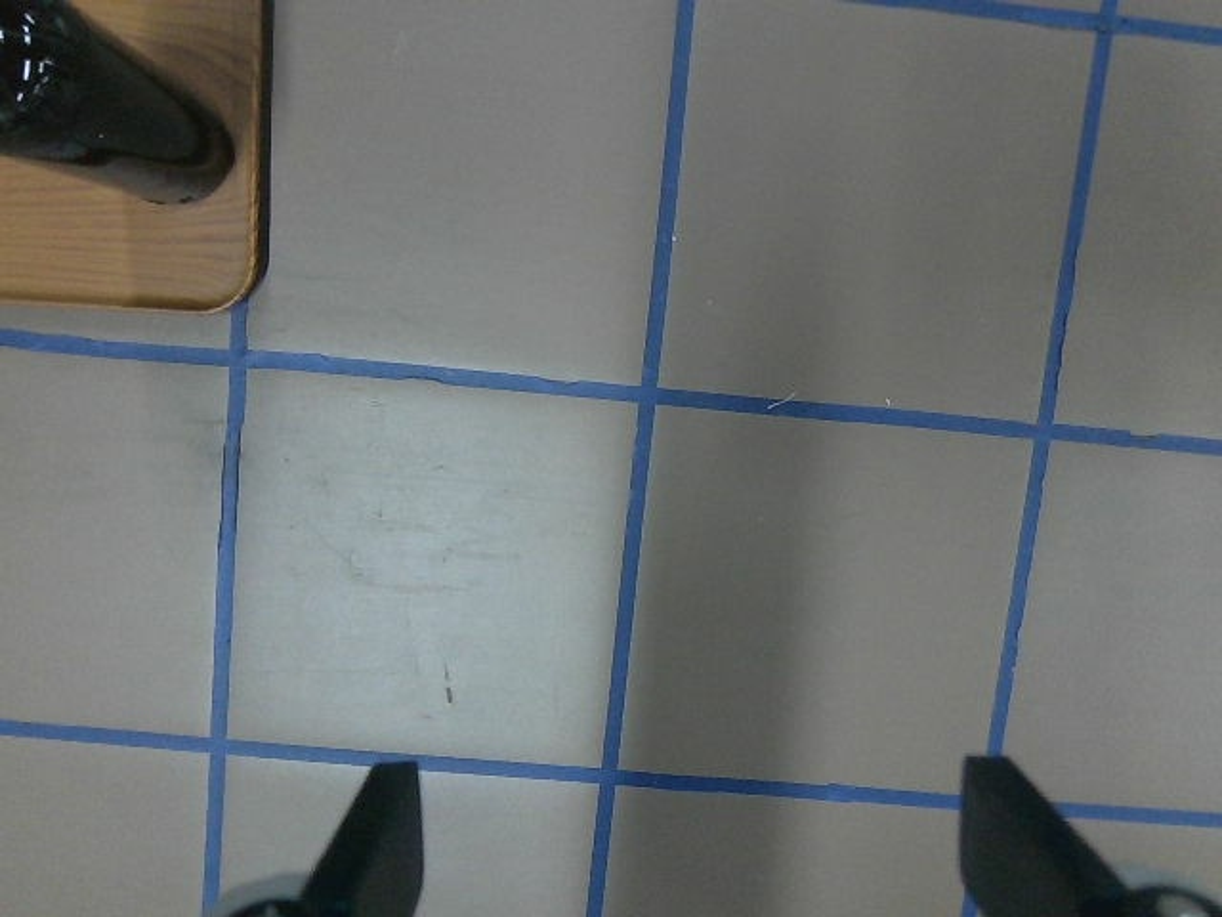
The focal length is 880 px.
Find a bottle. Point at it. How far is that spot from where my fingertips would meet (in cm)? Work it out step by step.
Where the fingertips would meet: at (684, 778), depth ~ 16.0 cm
Bottle: at (86, 109), depth ~ 36.4 cm
Ahead = object depth - fingertip depth = 36.4 - 16.0 = 20.4 cm
Right of the fingertips ~ -23.2 cm
Down from the fingertips ~ -20.2 cm
Straight-line distance = sqrt(ahead**2 + right**2 + down**2) = sqrt(20.4**2 + (-23.2)**2 + (-20.2)**2) = 36.9 cm
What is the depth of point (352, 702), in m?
0.542
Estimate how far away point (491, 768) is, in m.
0.549
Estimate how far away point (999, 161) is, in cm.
51.6
